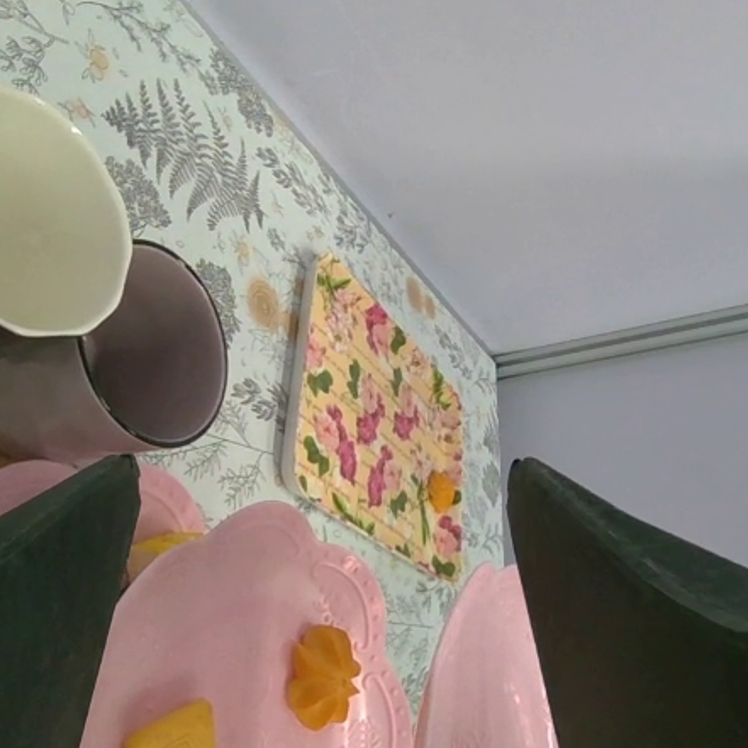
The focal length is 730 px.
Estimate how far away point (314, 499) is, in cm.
53.5
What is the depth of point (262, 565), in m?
0.284
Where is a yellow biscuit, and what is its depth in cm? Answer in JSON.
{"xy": [173, 740], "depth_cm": 23.9}
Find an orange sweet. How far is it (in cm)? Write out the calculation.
Position in the image: (324, 675)
Edges: (316, 730), (331, 626)
Size in pixels = sqrt((331 - 316)^2 + (730 - 626)^2) = 105 px
Physical size ≈ 4.2 cm
Distance from the camera = focal length * physical size / size in pixels = 730 * 4.2 / 105 = 29.2 cm
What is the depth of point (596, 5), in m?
0.533
